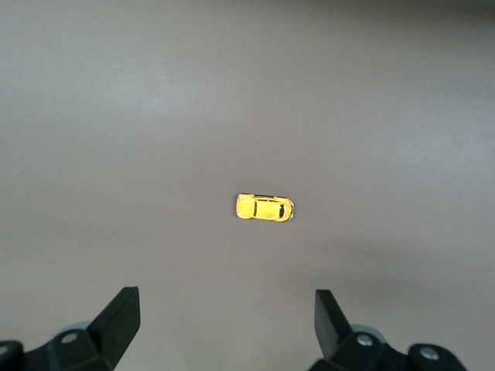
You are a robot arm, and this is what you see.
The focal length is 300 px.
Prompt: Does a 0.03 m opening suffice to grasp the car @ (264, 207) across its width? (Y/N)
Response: N

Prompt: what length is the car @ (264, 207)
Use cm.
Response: 10.9 cm

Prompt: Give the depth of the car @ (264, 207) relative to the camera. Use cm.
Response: 56.1 cm

